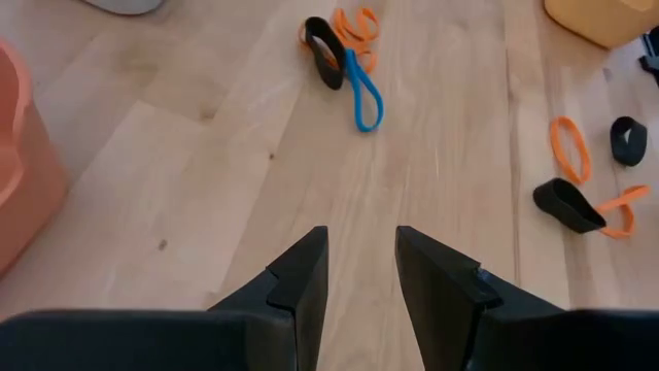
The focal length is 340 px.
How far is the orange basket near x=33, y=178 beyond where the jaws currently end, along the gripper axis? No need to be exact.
3 centimetres
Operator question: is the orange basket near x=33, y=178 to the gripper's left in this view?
Yes
